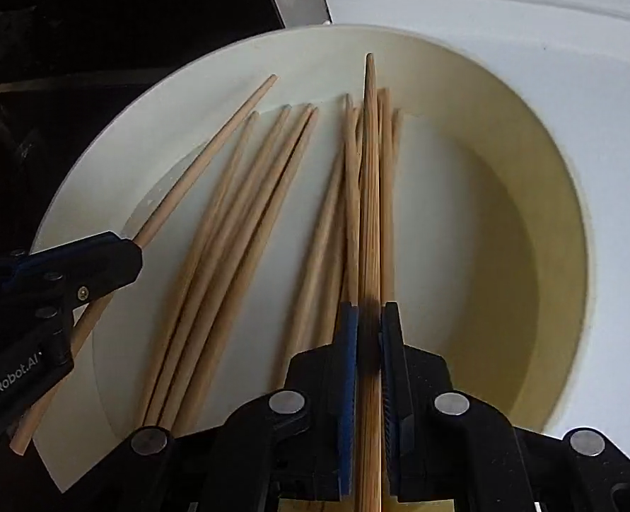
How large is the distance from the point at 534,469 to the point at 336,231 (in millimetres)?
170

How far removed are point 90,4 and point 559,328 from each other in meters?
0.463

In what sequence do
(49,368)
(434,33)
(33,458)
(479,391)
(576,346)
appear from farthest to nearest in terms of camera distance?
(434,33)
(33,458)
(479,391)
(576,346)
(49,368)

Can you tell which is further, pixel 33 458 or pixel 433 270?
pixel 33 458

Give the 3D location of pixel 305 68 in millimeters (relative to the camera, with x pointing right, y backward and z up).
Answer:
(-8, -256, 117)

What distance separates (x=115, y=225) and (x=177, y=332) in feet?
0.328

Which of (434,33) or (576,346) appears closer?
(576,346)

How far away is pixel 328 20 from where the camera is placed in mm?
356

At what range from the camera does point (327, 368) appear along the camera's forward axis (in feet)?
0.323

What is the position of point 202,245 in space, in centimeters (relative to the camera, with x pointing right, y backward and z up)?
(-6.6, -25.0, 0.5)

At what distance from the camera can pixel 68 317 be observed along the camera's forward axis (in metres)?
0.121

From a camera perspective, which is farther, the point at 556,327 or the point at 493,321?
the point at 493,321

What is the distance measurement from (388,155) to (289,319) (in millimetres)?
102

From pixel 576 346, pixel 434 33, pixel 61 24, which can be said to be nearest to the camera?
pixel 576 346

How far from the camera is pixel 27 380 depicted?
90mm

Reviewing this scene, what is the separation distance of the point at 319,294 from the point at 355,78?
0.443 feet

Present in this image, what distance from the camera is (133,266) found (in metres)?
0.172

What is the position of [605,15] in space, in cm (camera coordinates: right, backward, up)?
(21.4, -23.5, 17.8)

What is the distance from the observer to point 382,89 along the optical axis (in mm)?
249

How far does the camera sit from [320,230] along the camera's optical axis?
229 mm

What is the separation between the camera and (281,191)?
25.0 cm

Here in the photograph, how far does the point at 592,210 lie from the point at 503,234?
2.80 inches

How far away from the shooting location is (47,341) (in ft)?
0.330
